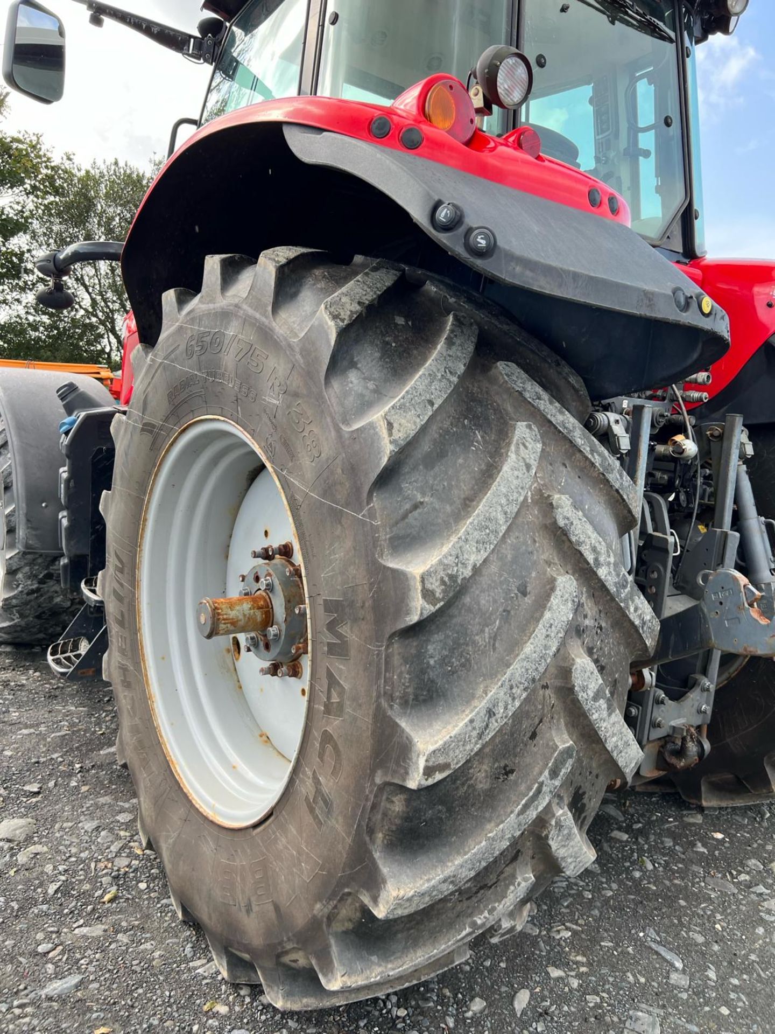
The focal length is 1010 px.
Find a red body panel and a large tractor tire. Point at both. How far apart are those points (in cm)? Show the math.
Red body panel: pixel (431, 148), depth ≈ 234.0 cm
Large tractor tire: pixel (395, 615), depth ≈ 218.1 cm
Difference in the image plane ≈ 106.6 cm
Depth difference = 234.0 − 218.1 = 15.9 cm
Straight-line distance = √(difference in the image plane² + depth difference²) = √(106.6² + 15.9²) = 107.8 cm
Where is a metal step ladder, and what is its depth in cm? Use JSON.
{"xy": [82, 639], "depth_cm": 442.6}
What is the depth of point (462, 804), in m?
2.209
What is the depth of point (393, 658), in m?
2.192
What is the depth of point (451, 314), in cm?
239.3
